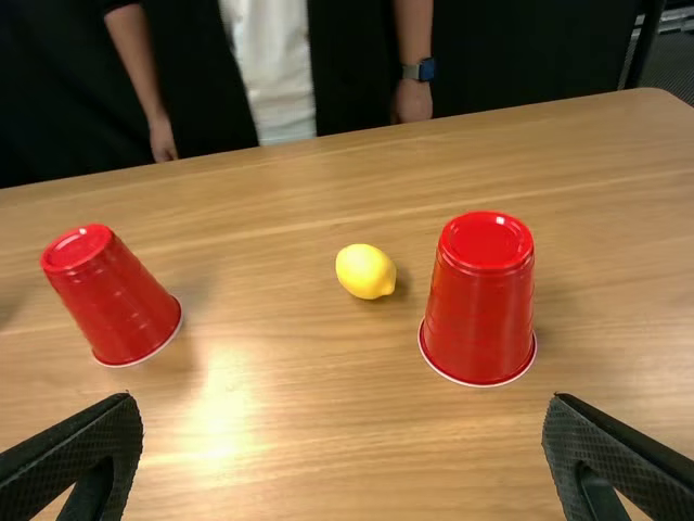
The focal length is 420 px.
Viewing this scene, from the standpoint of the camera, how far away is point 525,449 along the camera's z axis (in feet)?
0.956

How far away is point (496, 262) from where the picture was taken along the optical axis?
0.271m

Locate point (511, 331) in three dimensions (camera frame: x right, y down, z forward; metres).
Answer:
(0.123, 0.050, 0.301)

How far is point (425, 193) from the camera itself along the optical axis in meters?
0.530

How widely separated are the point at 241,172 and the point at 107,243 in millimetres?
313

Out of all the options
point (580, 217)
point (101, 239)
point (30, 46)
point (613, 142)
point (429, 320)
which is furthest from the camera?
point (30, 46)

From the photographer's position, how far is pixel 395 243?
0.471m

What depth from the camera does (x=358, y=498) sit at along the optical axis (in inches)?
11.27

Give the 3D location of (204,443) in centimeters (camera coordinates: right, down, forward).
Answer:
(-10.8, 14.4, 33.4)

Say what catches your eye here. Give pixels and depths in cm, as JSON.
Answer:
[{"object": "small yellow lemon", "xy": [365, 272], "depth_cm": 38.7}]

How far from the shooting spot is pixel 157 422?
0.354 m

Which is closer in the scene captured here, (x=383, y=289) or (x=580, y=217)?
(x=383, y=289)

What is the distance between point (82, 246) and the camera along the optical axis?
0.365 metres

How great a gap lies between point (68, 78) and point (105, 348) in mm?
512

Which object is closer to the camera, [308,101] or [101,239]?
[101,239]

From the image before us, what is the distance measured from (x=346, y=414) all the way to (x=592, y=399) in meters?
0.185

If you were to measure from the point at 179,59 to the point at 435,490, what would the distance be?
664mm

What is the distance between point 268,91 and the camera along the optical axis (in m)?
0.674
